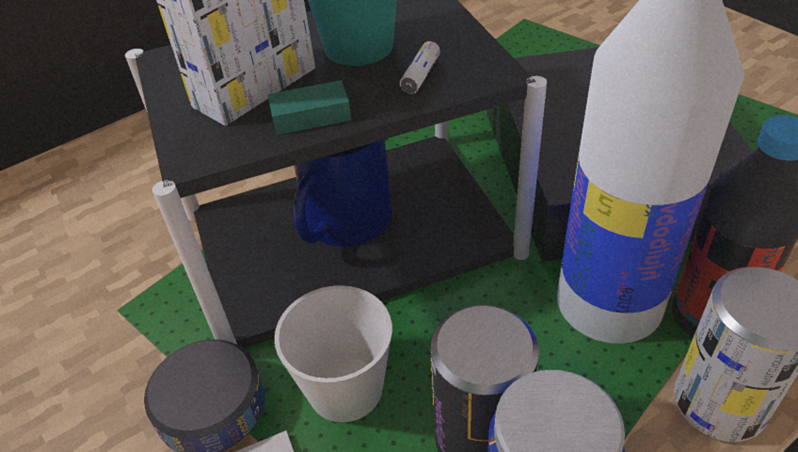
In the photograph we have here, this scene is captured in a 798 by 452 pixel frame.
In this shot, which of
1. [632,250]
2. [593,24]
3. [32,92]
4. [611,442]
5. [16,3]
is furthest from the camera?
[593,24]

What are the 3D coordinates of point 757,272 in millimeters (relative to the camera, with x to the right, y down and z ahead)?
(233, 30, 455)

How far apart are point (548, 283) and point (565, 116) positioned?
166 millimetres

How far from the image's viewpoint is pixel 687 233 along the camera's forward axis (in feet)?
1.610

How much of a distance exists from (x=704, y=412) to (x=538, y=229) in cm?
20.6

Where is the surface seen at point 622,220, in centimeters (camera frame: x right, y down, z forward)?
(15.1, -0.4, 47.3)

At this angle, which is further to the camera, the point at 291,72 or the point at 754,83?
the point at 754,83

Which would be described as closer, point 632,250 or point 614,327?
point 632,250

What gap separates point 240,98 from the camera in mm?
491

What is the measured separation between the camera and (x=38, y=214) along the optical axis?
2.364 feet

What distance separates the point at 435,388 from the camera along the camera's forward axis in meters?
0.444

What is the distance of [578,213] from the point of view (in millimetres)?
507

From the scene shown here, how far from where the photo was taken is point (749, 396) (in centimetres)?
45.6

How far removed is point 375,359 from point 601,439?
0.565 ft

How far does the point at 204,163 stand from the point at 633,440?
36.2 cm

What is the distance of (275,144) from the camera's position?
18.69 inches

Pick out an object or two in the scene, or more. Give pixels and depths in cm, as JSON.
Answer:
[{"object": "block", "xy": [310, 107], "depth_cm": 47.5}, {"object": "can", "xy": [476, 372], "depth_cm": 41.3}]

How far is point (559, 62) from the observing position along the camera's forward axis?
730 millimetres
